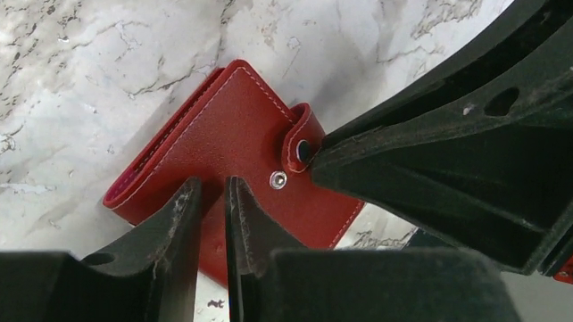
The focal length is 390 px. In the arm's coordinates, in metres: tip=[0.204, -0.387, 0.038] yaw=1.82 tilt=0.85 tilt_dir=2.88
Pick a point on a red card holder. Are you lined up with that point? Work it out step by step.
Red card holder: pixel (232, 134)
Where the gripper would land if lowered straight down: (191, 172)
Offset right in the picture ≈ 0.014 m
Offset up in the picture ≈ 0.018 m
Picture right, in the arm's axes = (cos(yaw), sin(yaw)) = (cos(1.82), sin(1.82)) = (-0.247, 0.969)
Picture up, in the arm's axes = (-sin(yaw), cos(yaw)) = (-0.969, -0.247)
Move = offset right × picture right + offset up × picture up = 0.014 × (-0.247, 0.969) + 0.018 × (-0.969, -0.247) = (-0.021, 0.009) m
New position = tip + move = (0.204, -0.387) + (-0.021, 0.009) = (0.183, -0.378) m
Distance to move = √((-0.021)² + 0.009²) = 0.023 m
Lined up (within 0.02 m)? 0.023 ≥ 0.02, so no
